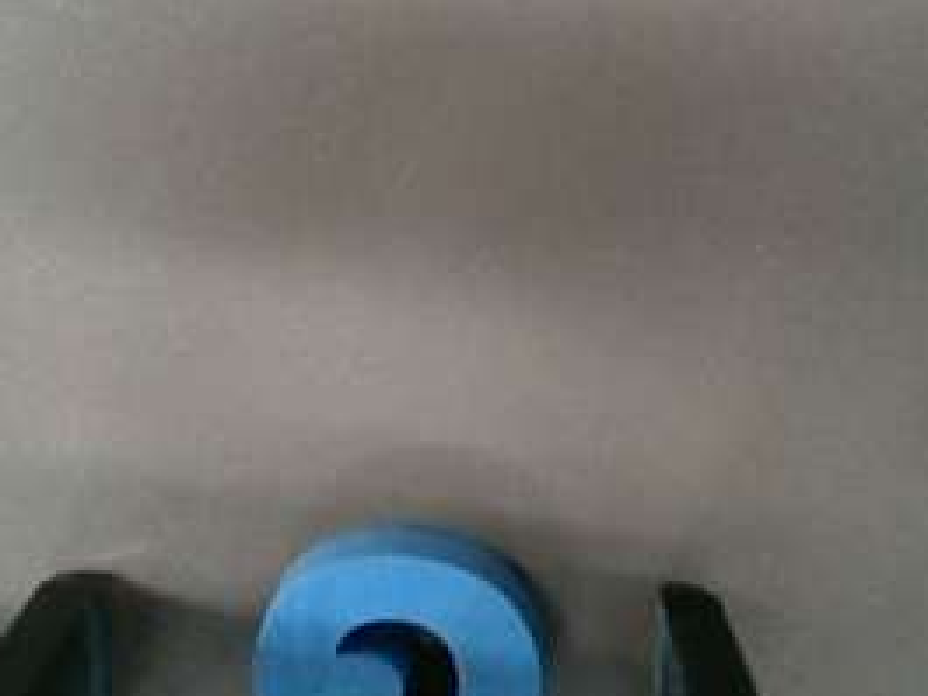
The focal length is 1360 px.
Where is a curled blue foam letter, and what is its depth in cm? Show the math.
Position in the image: (397, 652)
Edge pixels: (253, 675), (544, 675)
Span in pixels = 544 - 253 = 291 px
Real span ~ 3.2 cm
Distance from the camera = focal length * real span / span in pixels = 1360 * 3.2 / 291 = 15.0 cm
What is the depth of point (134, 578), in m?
0.153
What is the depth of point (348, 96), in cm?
14.4
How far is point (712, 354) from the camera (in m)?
0.147
